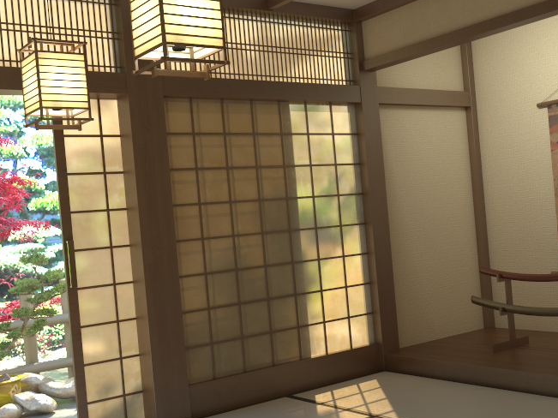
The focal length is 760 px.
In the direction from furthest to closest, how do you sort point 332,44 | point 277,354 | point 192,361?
point 332,44, point 277,354, point 192,361

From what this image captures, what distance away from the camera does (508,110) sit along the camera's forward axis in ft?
22.2

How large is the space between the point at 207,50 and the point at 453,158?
4.78 m

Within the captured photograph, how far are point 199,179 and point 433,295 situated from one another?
2.51 m

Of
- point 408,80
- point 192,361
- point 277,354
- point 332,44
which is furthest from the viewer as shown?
point 408,80

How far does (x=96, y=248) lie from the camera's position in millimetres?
5107

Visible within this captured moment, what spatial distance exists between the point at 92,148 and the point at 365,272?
2455mm

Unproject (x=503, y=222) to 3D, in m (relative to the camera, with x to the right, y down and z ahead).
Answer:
(2.07, 0.12, 6.89)

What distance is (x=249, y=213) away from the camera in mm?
5680

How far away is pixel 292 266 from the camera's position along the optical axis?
19.3 ft

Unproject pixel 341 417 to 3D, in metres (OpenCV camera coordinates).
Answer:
(0.40, 1.35, 4.86)

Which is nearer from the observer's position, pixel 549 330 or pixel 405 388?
pixel 405 388

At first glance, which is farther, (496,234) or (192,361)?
(496,234)

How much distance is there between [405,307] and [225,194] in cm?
199

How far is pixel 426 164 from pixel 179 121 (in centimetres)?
244

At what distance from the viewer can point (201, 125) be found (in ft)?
18.0

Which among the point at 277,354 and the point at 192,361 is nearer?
the point at 192,361

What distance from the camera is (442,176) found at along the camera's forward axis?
6864 millimetres

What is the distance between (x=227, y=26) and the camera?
18.6 feet

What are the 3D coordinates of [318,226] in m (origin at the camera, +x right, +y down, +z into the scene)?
(0.31, 0.14, 6.04)

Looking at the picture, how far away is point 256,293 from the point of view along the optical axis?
18.6 ft

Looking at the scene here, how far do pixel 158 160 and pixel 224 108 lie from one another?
0.72 m

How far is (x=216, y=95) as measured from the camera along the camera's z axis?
548 centimetres
